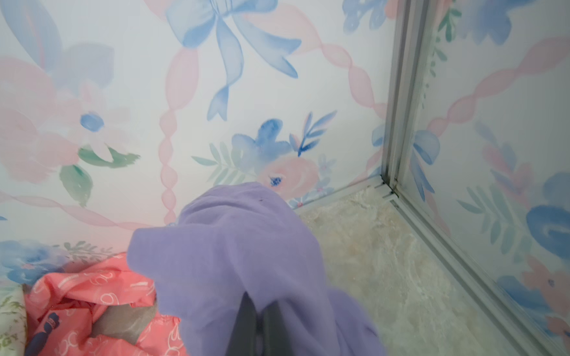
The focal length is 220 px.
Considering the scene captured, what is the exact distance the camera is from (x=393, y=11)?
0.33 m

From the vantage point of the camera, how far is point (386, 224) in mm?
445

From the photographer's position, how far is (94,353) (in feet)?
1.20

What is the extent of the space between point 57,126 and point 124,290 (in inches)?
12.62

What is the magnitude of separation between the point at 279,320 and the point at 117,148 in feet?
1.23

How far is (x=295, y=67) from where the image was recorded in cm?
33.8

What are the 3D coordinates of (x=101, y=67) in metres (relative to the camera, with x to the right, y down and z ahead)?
(-0.238, -0.135, 0.255)

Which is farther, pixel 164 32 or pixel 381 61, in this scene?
pixel 381 61

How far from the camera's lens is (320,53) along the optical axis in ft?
1.10

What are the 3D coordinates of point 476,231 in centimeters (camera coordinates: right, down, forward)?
(30.5, 8.1, 39.2)

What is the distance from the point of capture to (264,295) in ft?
0.28

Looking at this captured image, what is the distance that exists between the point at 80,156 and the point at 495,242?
652mm

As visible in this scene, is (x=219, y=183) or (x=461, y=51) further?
(x=219, y=183)

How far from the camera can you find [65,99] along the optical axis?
0.858 feet

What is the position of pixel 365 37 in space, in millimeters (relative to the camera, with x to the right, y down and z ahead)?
(117, -197, 343)

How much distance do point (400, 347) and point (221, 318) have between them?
1.130 ft

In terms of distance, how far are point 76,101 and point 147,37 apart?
0.13 metres

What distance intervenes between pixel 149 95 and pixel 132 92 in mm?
21

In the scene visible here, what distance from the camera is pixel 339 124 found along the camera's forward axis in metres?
0.43

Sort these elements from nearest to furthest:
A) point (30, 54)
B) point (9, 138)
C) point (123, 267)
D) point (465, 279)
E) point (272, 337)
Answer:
point (272, 337)
point (30, 54)
point (9, 138)
point (465, 279)
point (123, 267)

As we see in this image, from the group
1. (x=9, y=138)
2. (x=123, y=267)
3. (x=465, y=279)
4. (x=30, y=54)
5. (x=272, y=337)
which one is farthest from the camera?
(x=123, y=267)

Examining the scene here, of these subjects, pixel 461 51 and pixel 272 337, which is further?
pixel 461 51

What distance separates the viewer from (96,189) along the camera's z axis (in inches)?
13.79
